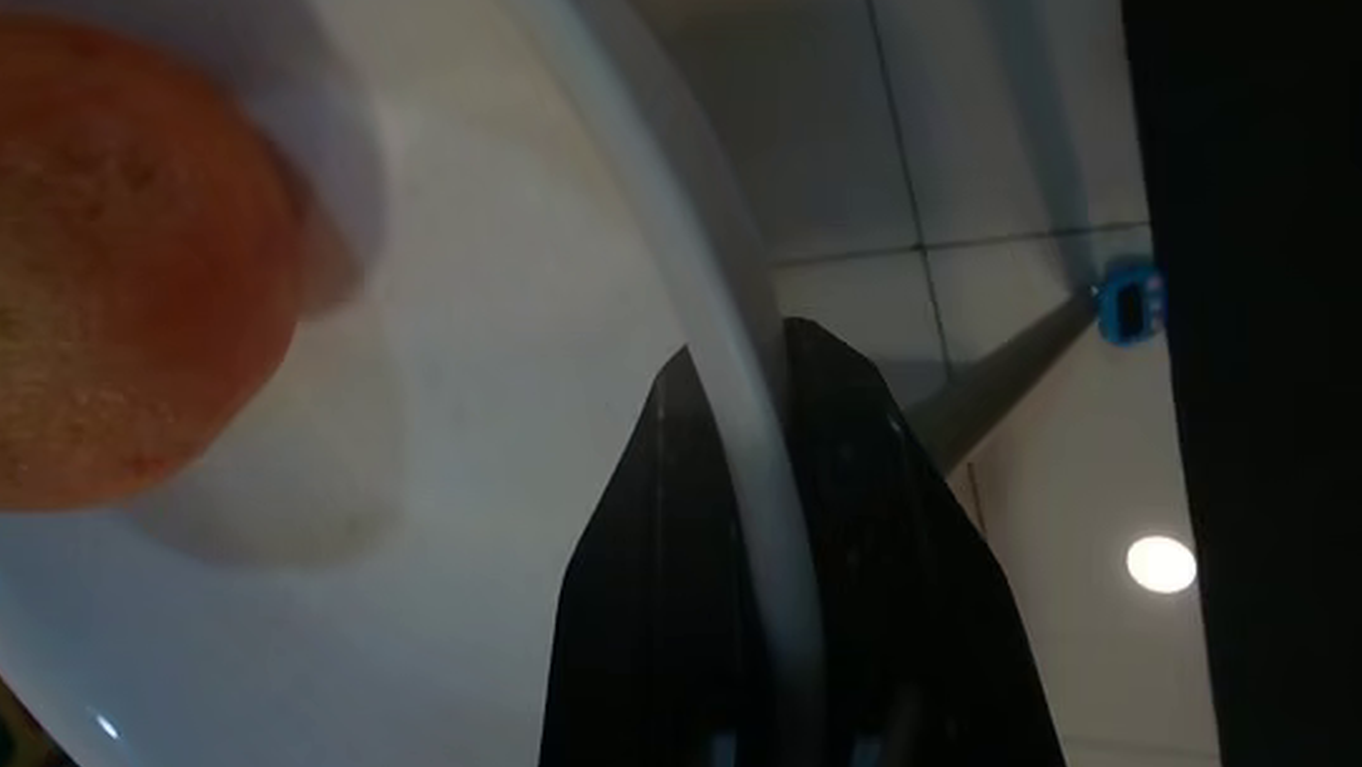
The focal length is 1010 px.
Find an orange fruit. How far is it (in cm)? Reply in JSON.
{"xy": [71, 262], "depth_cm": 11.6}
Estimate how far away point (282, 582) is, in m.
0.162
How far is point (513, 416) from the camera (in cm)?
13.8
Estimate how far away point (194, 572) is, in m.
0.165
